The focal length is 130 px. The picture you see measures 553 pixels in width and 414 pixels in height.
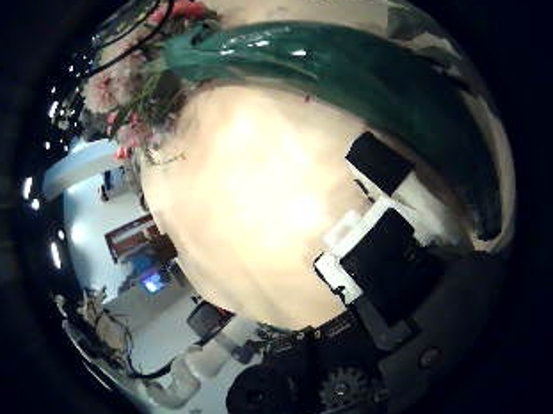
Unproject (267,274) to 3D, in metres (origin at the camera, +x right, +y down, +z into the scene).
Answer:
(-0.011, 0.088, 0.165)

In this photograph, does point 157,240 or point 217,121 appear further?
point 157,240

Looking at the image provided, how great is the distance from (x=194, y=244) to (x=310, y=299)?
0.273 meters

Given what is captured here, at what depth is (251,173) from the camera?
0.389 ft

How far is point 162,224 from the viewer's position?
466 mm

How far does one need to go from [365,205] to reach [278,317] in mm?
246

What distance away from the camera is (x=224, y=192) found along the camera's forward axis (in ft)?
0.487

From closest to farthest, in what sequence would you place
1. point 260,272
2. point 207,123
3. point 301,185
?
point 301,185 → point 207,123 → point 260,272

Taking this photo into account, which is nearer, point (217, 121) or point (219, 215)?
point (217, 121)

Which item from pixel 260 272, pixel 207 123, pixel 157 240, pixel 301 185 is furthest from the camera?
pixel 157 240

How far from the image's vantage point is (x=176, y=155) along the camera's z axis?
0.187 metres

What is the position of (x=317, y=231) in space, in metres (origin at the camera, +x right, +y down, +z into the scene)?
(0.033, 0.020, 0.106)

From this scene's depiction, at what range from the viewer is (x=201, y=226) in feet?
0.713

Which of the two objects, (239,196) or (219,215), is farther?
(219,215)

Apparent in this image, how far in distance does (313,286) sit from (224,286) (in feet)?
0.812

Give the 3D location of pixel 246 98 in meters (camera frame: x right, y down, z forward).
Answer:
(-0.025, -0.093, 0.092)

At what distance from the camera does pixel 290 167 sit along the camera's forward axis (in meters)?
0.098

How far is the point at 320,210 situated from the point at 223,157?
0.110 meters

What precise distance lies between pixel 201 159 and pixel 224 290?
0.314 meters

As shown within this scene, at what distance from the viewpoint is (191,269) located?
0.431 m

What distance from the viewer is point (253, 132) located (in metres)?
0.102

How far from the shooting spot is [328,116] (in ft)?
0.234
